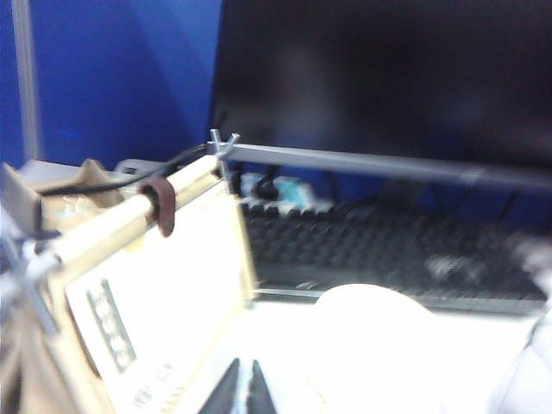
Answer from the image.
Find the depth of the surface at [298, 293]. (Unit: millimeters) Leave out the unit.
407
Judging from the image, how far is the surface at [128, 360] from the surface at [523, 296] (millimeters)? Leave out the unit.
430
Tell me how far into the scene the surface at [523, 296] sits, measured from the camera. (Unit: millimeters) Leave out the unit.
453
